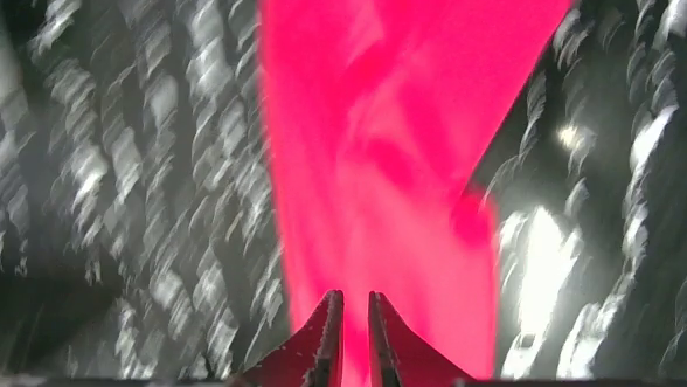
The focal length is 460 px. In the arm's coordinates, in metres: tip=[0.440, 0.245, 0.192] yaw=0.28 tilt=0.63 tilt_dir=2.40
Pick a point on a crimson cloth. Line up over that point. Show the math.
Crimson cloth: pixel (397, 59)
Going straight down, the gripper lands at: (455, 183)
Offset right in the picture ≈ -0.039 m
Offset up in the picture ≈ 0.080 m
Picture right, in the arm's axes = (cos(yaw), sin(yaw)) = (cos(0.28), sin(0.28)) = (0.961, 0.276)
Picture up, in the arm's axes = (-sin(yaw), cos(yaw)) = (-0.276, 0.961)
Move = offset right · picture right + offset up · picture up = -0.039 · (0.961, 0.276) + 0.080 · (-0.276, 0.961) = (-0.060, 0.066) m
Goal = tip + move = (0.440, 0.245) + (-0.060, 0.066) = (0.380, 0.311) m
Length of the move = √((-0.060)² + 0.066²) = 0.089 m
Lined up before moving (within 0.02 m)? 0.089 ≥ 0.02, so no
